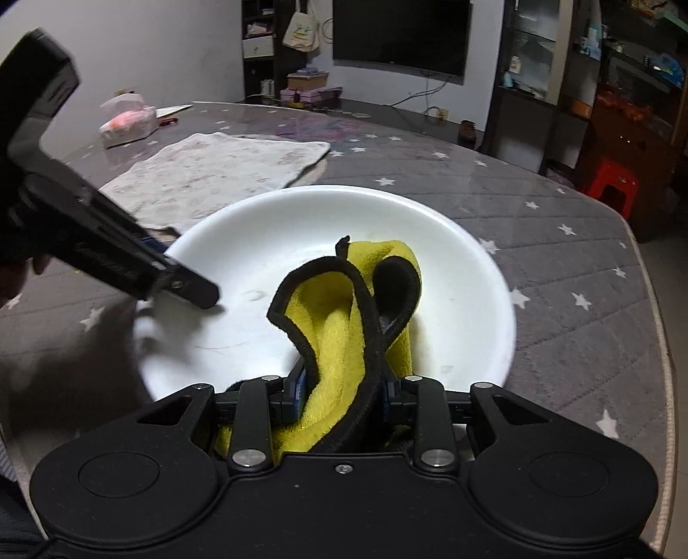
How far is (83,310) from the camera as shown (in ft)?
0.669

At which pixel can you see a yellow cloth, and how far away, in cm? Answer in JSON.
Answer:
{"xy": [336, 340], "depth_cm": 13.1}

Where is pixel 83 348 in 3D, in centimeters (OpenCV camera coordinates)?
(-19.5, 4.7, 17.8)

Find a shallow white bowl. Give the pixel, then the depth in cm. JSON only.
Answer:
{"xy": [266, 232], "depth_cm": 23.9}

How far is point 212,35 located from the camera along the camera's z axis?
174.9 cm

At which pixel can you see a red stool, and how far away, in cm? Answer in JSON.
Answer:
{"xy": [610, 179], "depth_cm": 128.9}

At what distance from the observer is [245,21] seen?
185.4 centimetres

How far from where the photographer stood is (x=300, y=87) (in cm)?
211.5

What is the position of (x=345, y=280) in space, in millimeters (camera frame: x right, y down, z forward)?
(1, -2, 147)

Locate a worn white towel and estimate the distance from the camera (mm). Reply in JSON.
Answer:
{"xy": [223, 168], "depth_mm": 398}

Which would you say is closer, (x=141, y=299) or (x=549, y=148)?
(x=141, y=299)

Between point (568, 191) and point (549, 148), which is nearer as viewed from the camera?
point (568, 191)

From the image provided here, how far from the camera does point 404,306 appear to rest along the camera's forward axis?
0.413ft

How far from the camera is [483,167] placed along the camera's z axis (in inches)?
17.17

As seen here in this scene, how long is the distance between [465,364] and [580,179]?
204.6cm

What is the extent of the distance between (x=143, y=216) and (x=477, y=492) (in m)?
0.382

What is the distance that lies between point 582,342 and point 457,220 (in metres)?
0.175

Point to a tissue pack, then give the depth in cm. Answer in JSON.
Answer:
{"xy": [128, 120], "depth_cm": 50.2}

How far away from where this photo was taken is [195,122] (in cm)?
60.1

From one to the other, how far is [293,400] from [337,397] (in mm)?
15

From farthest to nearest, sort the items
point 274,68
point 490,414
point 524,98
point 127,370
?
point 274,68, point 524,98, point 127,370, point 490,414

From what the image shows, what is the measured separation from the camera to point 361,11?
5.544 ft
